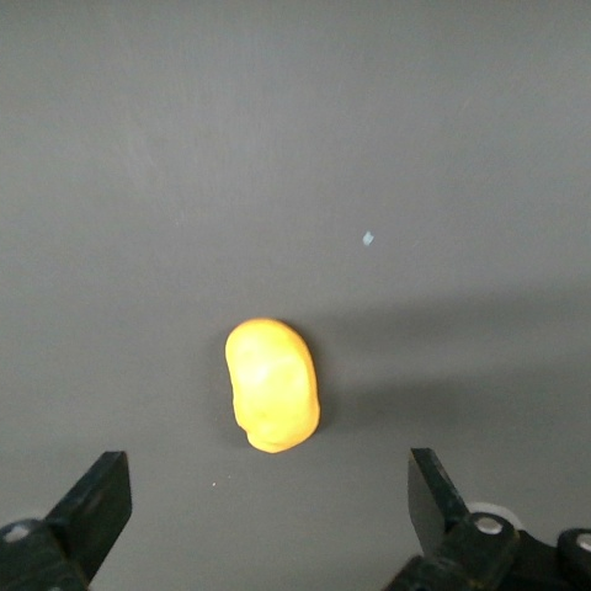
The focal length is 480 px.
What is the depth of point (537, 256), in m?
0.334
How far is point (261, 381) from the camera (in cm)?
30.6
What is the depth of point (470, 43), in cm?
31.8
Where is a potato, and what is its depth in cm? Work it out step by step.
Position in the image: (272, 385)
Edge pixels: (264, 318), (283, 451)
Apparent span = √((283 - 264)² + (451 - 318)²) = 134 px
Real span ≈ 9.0 cm
Depth = focal length · real span / apparent span = 480 · 9.0 / 134 = 32.2 cm
